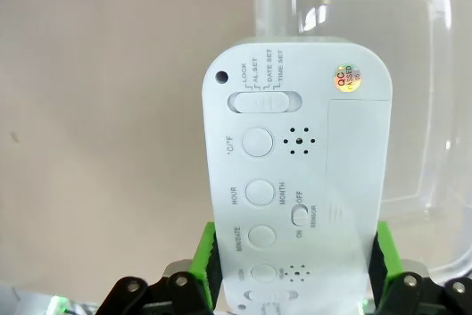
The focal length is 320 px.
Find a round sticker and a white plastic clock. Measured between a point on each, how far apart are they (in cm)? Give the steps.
Round sticker: pixel (347, 74), depth: about 10.0 cm
White plastic clock: pixel (298, 111), depth: about 10.4 cm
Difference in the image plane: about 1.9 cm
Depth difference = 10.4 - 10.0 = 0.4 cm
Total distance = sqrt(difference in the image plane^2 + depth difference^2) = sqrt(1.9^2 + 0.4^2) = 1.9 cm
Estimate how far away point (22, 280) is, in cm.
48.6
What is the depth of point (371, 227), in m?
0.12
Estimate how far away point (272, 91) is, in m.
0.10
